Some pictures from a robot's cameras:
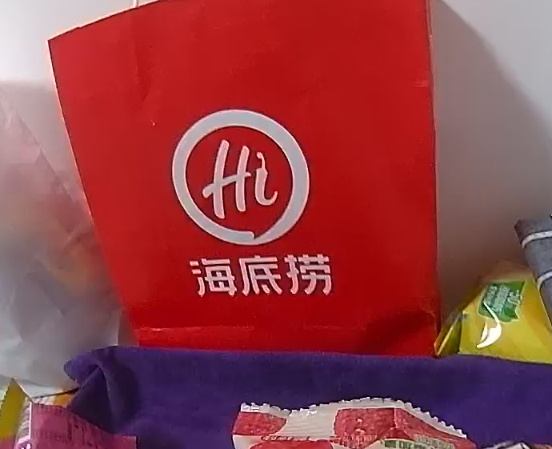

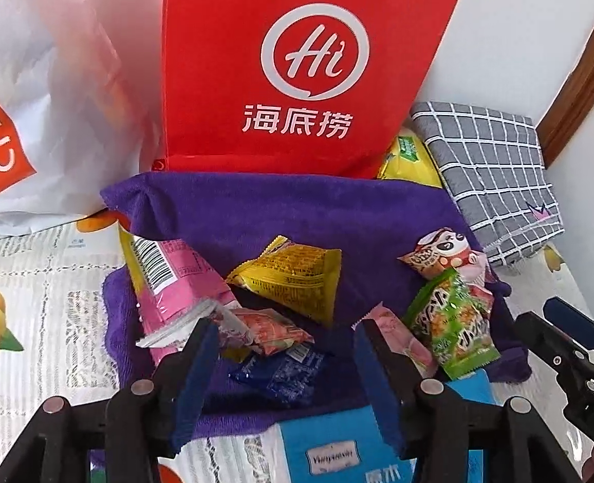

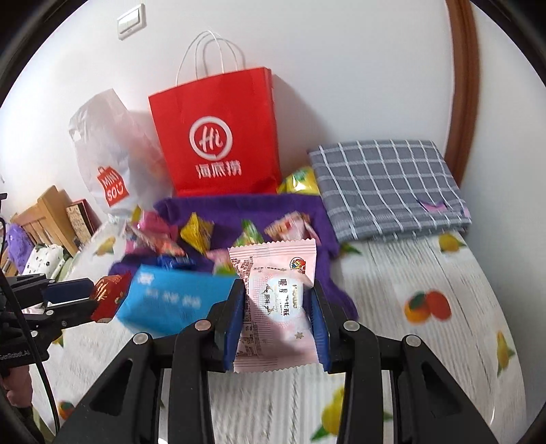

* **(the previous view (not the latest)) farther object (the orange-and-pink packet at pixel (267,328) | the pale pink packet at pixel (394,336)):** pale pink packet
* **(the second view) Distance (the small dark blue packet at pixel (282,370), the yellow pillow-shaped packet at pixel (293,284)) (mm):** 59
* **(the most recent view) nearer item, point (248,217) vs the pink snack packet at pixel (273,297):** pink snack packet at pixel (273,297)
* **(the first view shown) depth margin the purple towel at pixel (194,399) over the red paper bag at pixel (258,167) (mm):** 48
